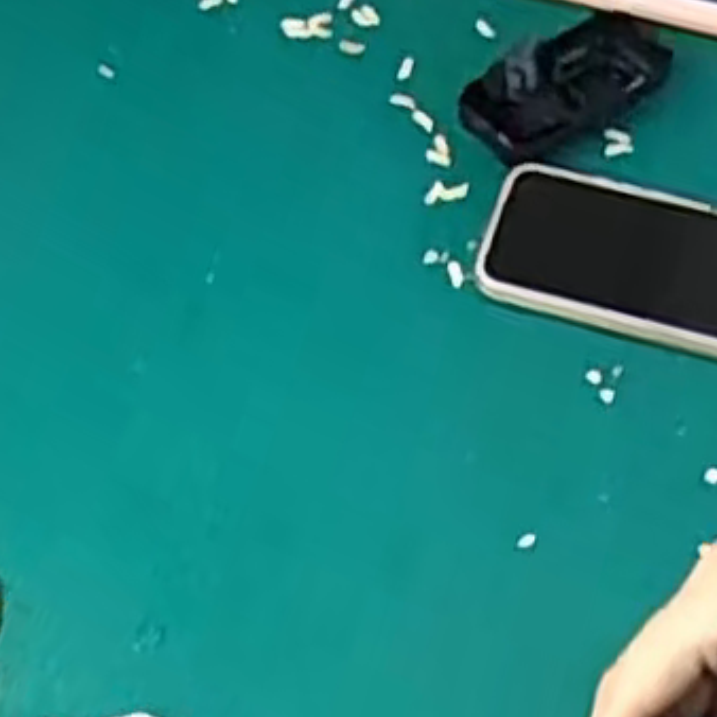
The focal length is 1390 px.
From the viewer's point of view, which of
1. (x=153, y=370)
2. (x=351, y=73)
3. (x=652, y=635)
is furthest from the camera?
(x=351, y=73)

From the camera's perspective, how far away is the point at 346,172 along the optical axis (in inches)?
27.05

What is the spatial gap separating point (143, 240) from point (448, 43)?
195 mm

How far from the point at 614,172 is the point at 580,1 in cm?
11.9

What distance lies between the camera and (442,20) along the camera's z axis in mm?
739

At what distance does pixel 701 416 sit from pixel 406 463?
0.129 m

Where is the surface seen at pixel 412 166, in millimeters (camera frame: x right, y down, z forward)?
(27, -95, 687)

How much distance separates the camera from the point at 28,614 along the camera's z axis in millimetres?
563

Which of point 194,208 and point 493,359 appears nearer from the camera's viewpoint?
point 493,359

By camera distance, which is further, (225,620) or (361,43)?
(361,43)

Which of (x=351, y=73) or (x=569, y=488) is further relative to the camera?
(x=351, y=73)

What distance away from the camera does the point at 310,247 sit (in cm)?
66.8

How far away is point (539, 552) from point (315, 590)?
0.309 feet

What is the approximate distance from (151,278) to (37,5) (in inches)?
7.69

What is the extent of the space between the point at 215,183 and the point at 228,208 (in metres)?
0.022

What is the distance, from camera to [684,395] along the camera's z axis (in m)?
0.604

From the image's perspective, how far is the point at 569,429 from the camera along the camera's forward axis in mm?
605

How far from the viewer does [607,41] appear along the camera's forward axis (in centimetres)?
70.9

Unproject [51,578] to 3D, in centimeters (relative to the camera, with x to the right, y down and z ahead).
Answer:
(-12.6, 9.0, 57.4)

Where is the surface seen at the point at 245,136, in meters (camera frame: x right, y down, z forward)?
(-0.058, -0.114, 0.708)

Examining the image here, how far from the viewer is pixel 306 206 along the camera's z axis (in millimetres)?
679

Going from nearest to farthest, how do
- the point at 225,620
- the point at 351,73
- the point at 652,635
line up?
the point at 652,635 → the point at 225,620 → the point at 351,73

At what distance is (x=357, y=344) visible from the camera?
64.0cm
